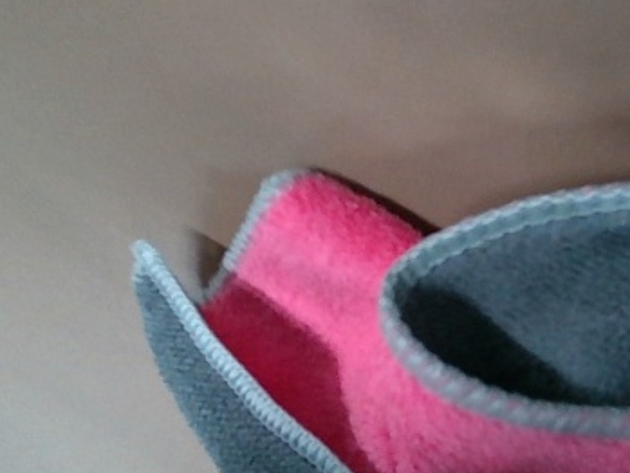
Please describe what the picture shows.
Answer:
The picture shows a folded, plush cloth with a pink side, a grey side and light grey stitched edging, lying on a plain brownish surface.
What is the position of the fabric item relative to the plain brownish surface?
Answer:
On top of the surface.
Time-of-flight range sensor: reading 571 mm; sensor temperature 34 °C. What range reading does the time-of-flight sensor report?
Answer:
The time-of-flight sensor reports a range reading of 571 mm.
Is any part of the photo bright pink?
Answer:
Yes, part is pink.
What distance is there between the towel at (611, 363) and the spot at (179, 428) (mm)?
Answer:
172 mm or so.
